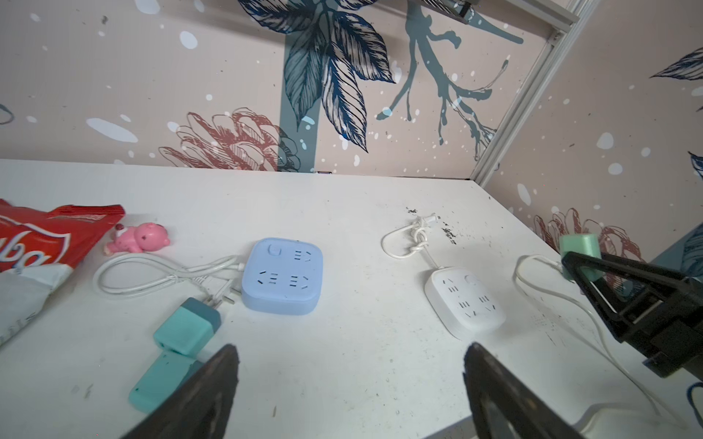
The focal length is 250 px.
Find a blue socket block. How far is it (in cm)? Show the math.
Pixel: (282, 279)
Edge pixels: (244, 271), (321, 282)
Size in the image = sqrt((321 - 244)^2 + (282 - 271)^2) = 78 px
True size: about 9.7 cm
Depth = focal length * true size / size in the image = 250 * 9.7 / 78 = 31.1 cm
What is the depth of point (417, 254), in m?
0.46
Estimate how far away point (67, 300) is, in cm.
25.9
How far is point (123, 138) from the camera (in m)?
0.44
